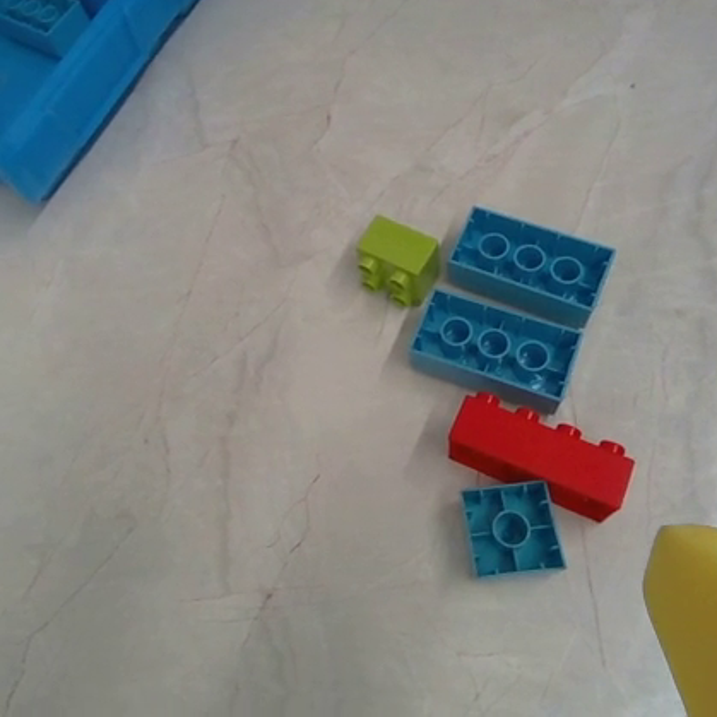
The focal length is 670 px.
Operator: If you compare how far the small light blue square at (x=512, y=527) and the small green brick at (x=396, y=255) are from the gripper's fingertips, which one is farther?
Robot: the small green brick
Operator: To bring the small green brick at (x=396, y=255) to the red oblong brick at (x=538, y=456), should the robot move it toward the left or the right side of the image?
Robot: right
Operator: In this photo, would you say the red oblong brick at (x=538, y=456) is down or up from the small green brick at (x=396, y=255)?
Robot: down
